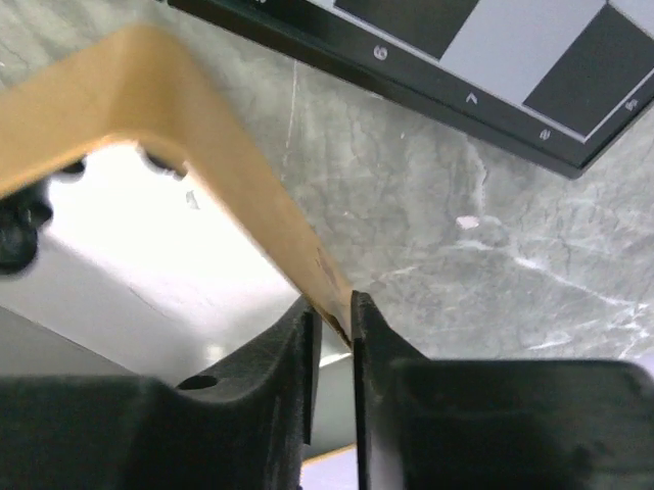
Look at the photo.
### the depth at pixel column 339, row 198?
16.3 cm

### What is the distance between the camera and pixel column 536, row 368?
3.4 cm

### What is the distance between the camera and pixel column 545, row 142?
13.8 cm

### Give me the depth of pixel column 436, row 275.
21.0 cm

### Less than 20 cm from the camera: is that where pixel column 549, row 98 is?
Yes

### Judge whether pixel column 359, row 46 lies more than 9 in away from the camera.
No

